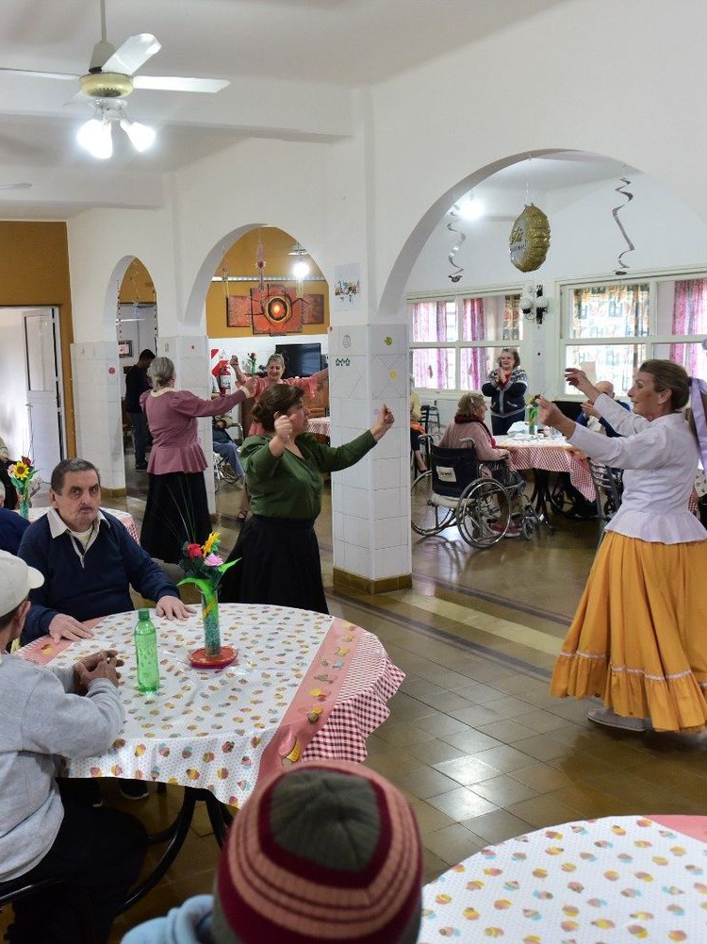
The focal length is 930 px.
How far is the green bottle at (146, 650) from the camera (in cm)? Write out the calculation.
Edge pixels: (143, 608), (148, 693)
True size ≈ 23.3 cm
Size in the image = √((148 - 143)² + (693 - 608)²) = 85 px
Distance = focal length · true size / size in the image = 930 · 23.3 / 85 = 254.9 cm
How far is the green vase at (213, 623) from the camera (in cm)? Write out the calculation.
Edge pixels: (209, 589), (214, 666)
True size ≈ 22.4 cm
Size in the image = √((214 - 209)² + (666 - 589)²) = 77 px
Distance = focal length · true size / size in the image = 930 · 22.4 / 77 = 270.5 cm
